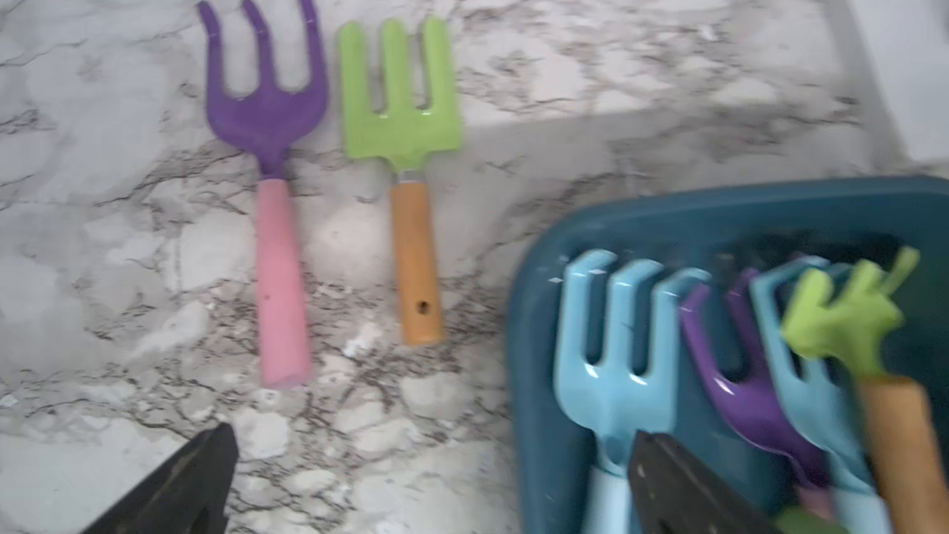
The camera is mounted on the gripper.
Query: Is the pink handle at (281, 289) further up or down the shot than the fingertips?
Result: up
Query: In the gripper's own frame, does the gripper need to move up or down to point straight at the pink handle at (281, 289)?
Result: down
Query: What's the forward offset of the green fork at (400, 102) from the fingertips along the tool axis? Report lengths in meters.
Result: approx. 0.20 m
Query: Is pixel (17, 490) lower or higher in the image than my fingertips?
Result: lower
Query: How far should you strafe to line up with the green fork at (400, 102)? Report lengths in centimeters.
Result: left: 2 cm
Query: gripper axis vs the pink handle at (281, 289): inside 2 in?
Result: no
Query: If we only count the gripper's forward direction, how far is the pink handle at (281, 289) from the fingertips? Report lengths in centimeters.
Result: approx. 11 cm
